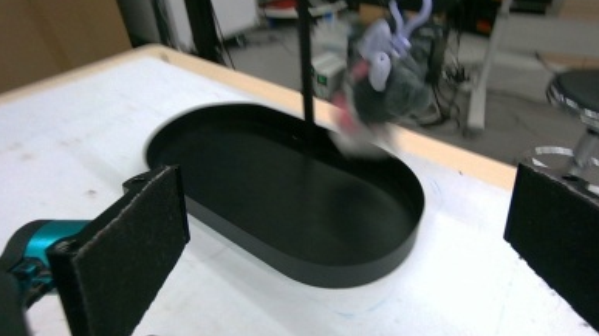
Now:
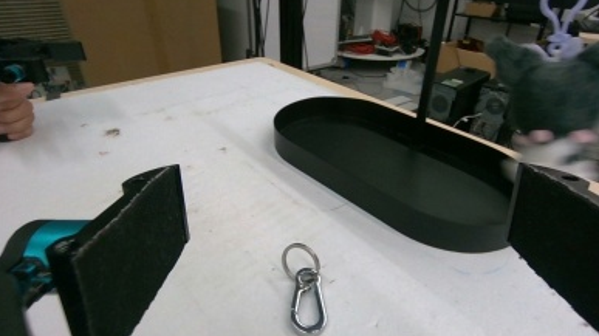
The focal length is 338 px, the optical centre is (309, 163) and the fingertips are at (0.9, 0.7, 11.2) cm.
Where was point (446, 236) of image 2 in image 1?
[330, 277]
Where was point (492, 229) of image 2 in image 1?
[380, 261]
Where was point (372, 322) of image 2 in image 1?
out of view
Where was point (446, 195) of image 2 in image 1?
[338, 213]
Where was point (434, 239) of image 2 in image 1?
[318, 279]
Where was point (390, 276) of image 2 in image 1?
out of view
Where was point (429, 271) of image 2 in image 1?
[311, 322]
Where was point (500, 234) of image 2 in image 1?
[391, 261]
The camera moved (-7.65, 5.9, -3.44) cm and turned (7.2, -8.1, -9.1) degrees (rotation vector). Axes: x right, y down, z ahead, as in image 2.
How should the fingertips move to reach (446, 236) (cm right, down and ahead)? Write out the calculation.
In image 1: (330, 277)
Lens distortion: small
Without the rotation = (330, 277) rotated by (-7.2, 8.1, 9.1) degrees = (358, 335)
Parallax in y = 335 − 236 = 99 px
Pixels from centre = 335 − 163 = 172 px
Depth = (focal length × move down − pixels from centre × move ahead) / parallax = (338 × 5.9 − 172 × (-3.44)) / 99 = (1994.2 − (-591.68)) / 99 = 2585.88 / 99 = 26.1 cm
Right of the camera = (x − centre x) × depth / focal length = (446 − 309) × 26.1 / 338 = 10.6 cm
Down from the camera = (y − centre y) × depth / focal length = (236 − 163) × 26.1 / 338 = 5.6 cm
Offset = (right, down, depth) − fingertips = (10.6, 5.6, 26.1) − (0.9, 0.7, 11.2) = (9.7, 4.9, 14.9) cm
If I closed now, would that point be between the fingertips? no
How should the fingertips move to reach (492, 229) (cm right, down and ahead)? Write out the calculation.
In image 1: (380, 261)
Lens distortion: small
Without the rotation = (380, 261) rotated by (-7.2, 8.1, 9.1) degrees = (415, 329)
Parallax in y = 329 − 229 = 100 px
Pixels from centre = 329 − 163 = 166 px
Depth = (focal length × move down − pixels from centre × move ahead) / parallax = (338 × 5.9 − 166 × (-3.44)) / 100 = (1994.2 − (-571.04)) / 100 = 2565.24 / 100 = 25.7 cm
Right of the camera ≈ 14.1 cm
Down from the camera ≈ 5.1 cm
Offset = (right, down, depth) − fingertips = (14.1, 5.1, 25.7) − (0.9, 0.7, 11.2) = (13.2, 4.4, 14.5) cm
If I closed now, would that point be between the fingertips? no
